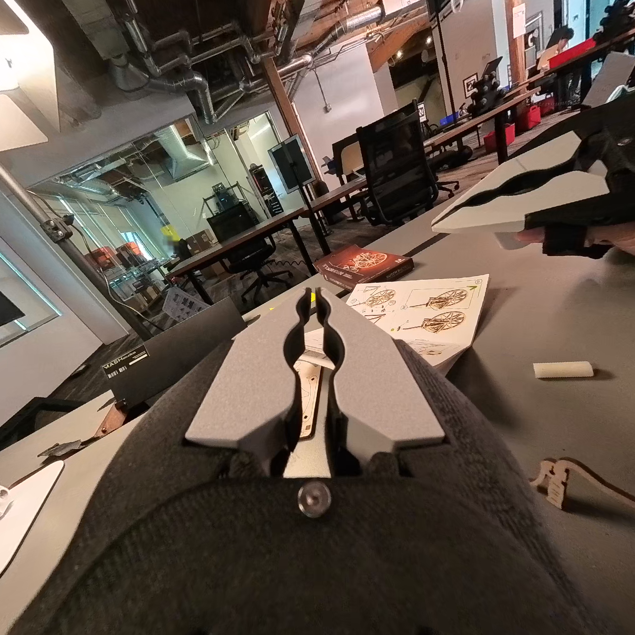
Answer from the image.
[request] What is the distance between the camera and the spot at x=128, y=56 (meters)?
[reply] 3.3
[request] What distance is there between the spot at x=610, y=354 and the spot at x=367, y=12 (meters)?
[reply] 6.8
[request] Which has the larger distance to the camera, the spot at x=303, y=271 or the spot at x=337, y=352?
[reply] spot at x=303, y=271
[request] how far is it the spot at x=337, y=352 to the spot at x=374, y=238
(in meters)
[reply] 3.3
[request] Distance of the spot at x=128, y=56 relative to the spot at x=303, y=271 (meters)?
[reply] 3.4
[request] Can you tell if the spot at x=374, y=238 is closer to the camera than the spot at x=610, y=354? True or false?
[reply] false
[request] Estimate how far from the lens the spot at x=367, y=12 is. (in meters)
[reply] 4.5
